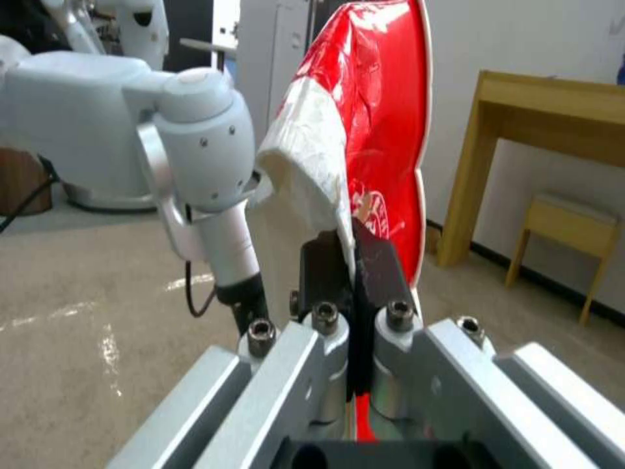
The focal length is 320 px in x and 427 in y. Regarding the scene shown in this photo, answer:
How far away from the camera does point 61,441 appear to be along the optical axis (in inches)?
26.53

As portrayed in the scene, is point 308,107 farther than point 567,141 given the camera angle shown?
No

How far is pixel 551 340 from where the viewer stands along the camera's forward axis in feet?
4.48

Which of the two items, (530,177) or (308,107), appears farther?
(530,177)

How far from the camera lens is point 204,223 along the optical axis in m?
0.31

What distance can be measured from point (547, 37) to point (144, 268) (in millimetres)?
2199

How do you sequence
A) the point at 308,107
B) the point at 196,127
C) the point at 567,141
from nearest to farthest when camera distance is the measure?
the point at 308,107, the point at 196,127, the point at 567,141

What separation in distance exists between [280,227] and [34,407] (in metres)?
0.91

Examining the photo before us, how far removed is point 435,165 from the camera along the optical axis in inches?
88.59

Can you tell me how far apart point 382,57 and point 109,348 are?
1.02 meters

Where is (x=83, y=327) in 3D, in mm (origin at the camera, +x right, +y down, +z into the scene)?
(-688, 210, 946)

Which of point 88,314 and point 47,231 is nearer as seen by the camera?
point 88,314

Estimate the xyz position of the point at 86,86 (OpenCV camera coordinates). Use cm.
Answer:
(-20.0, -9.8, 28.0)

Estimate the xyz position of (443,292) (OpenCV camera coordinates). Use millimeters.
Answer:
(638, 212, 1554)

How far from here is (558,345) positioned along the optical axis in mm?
1346

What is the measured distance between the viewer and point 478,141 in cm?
166.2

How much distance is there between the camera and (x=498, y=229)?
200.8 centimetres

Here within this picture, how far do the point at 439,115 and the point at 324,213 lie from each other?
235.9cm

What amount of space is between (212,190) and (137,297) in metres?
0.98

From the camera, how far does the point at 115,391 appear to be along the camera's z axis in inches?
31.22

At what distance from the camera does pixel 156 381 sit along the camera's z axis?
839 millimetres

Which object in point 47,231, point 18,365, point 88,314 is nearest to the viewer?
point 18,365

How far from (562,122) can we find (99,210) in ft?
7.50
